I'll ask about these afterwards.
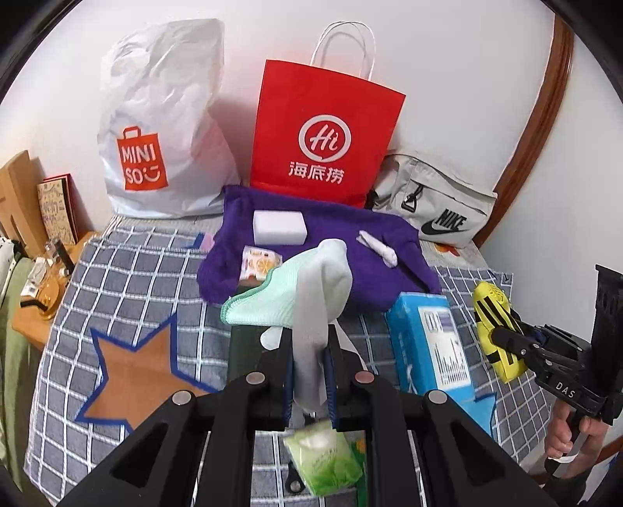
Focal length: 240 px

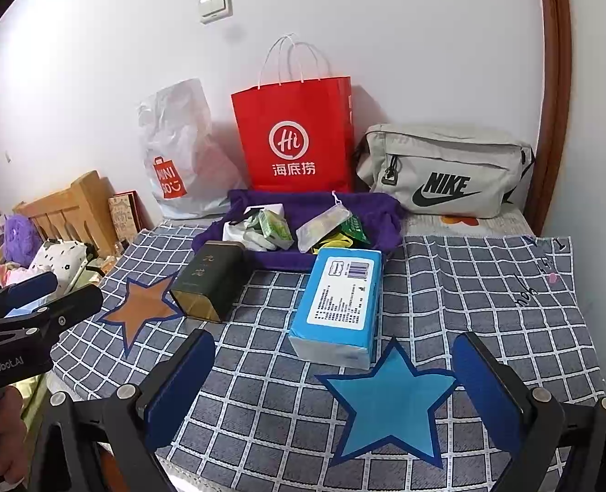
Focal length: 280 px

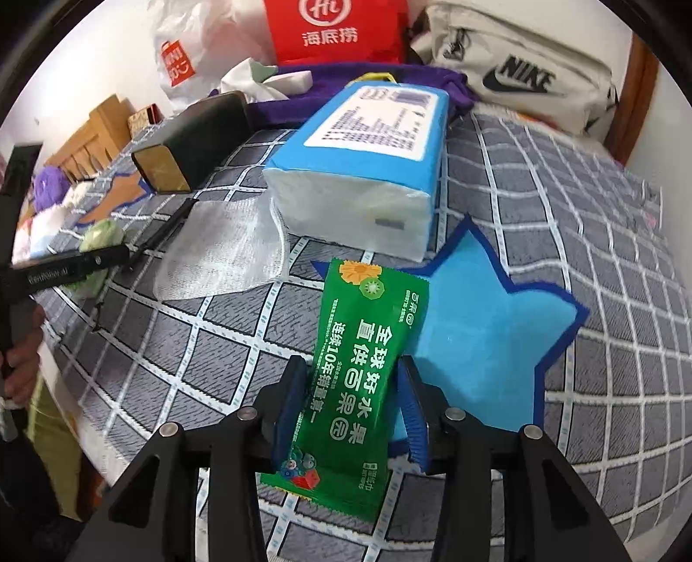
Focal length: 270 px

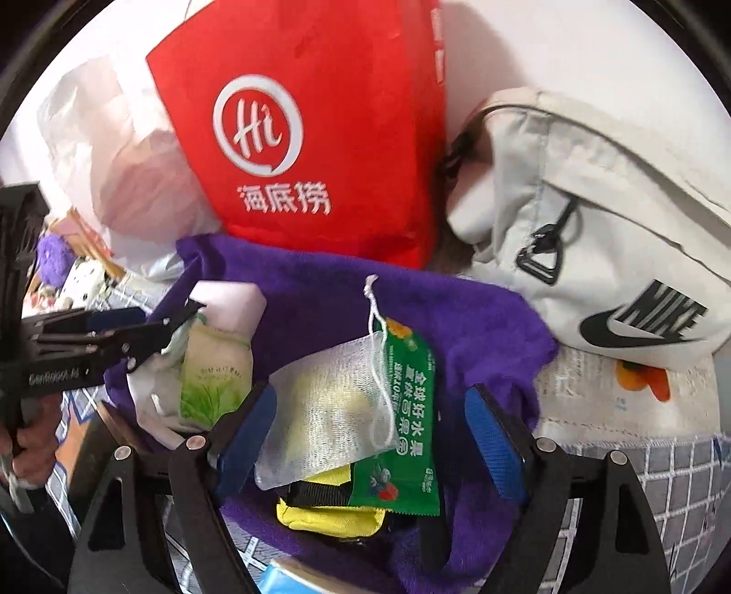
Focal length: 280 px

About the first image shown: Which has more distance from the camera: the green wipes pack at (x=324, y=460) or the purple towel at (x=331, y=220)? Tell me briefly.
I'd go with the purple towel.
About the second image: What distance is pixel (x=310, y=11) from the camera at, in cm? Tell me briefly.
Roughly 46.8 cm from the viewpoint.
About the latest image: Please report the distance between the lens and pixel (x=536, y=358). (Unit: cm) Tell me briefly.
Pixel (x=536, y=358) sits about 15.2 cm away.
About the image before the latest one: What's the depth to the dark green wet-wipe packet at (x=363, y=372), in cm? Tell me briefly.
Approximately 11.3 cm.
